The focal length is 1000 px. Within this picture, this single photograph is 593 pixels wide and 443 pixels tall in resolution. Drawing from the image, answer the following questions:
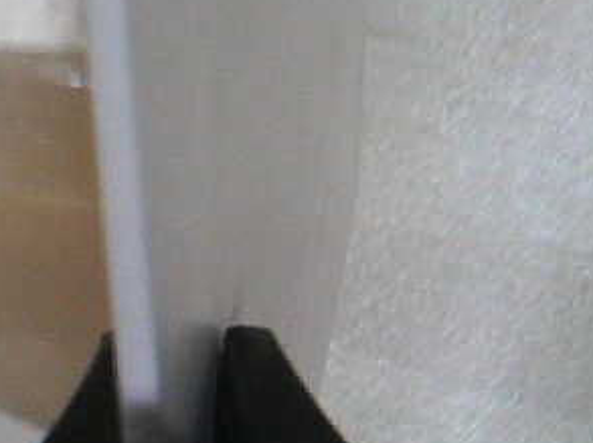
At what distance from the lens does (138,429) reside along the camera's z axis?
9.1 centimetres

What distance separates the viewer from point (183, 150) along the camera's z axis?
0.088m

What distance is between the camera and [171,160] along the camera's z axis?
84 mm

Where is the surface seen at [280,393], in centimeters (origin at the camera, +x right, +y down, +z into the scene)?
(-0.2, 1.7, 10.0)

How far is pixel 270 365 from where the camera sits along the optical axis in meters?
0.107

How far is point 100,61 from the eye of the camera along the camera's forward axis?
0.071 metres

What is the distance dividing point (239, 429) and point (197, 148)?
1.03 inches

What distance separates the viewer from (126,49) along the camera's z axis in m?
0.070

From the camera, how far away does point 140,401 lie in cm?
9.4

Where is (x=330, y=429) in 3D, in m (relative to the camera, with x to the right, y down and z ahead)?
(0.003, 0.019, 0.095)

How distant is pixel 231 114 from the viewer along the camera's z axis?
10.6 cm

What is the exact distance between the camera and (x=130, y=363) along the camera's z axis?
99mm

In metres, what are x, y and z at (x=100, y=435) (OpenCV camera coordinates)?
(-0.017, 0.019, 0.089)
